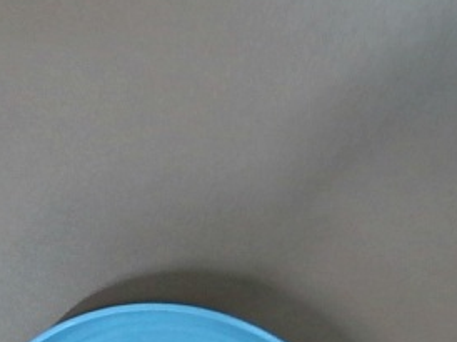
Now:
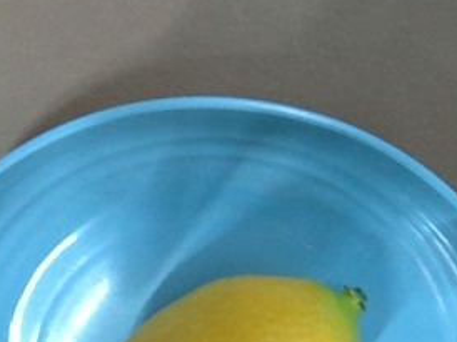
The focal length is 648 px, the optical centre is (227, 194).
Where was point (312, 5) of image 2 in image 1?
[293, 263]
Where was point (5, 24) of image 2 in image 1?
[105, 224]
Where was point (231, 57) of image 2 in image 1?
[236, 279]
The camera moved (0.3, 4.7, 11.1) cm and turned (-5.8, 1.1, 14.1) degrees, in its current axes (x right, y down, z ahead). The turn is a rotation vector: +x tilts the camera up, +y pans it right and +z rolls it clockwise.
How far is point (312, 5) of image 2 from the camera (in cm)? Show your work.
Match in image 1: (293, 263)
Lens distortion: small
Without the rotation = (293, 263) rotated by (5.8, -1.1, -14.1) degrees = (287, 181)
Disparity in y = 181 − 5 = 176 px
Pixels from centre = 181 − 194 = -13 px
Depth = (focal length × move down − pixels from centre × move ahead) ÷ disparity = (648 × 4.7 − (-13) × 11.1) ÷ 176 = (3045.6 − (-144.3)) ÷ 176 = 3189.9 ÷ 176 = 18.1 cm
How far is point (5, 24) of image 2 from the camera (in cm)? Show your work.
Match in image 1: (105, 224)
Lens distortion: small
Without the rotation = (105, 224) rotated by (5.8, -1.1, -14.1) degrees = (95, 189)
Disparity in y = 189 − 24 = 165 px
Pixels from centre = 189 − 194 = -5 px
Depth = (focal length × move down − pixels from centre × move ahead) ÷ disparity = (648 × 4.7 − (-5) × 11.1) ÷ 165 = (3045.6 − (-55.5)) ÷ 165 = 3101.1 ÷ 165 = 18.8 cm
